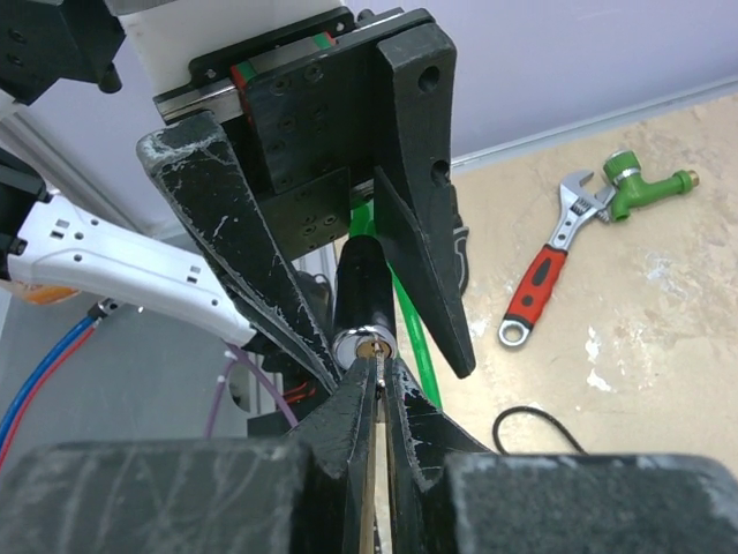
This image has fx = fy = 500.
Query: How far off is the red-handled wrench at pixel column 539, row 283 from whoever took this picture, in centimetres? No need to be exact.
Result: ~55 centimetres
Query: Along the viewing direction, how far away is the green fitting at pixel column 640, row 185, in centimetres? No need to be exact.
Result: ~57 centimetres
Query: In terms of depth, which comes first from the camera: pixel column 558, row 121 or pixel column 431, row 23?
Result: pixel column 431, row 23
Query: Depth reading at pixel column 599, row 328, in centimetres? No need to be exact.
Result: ~52 centimetres
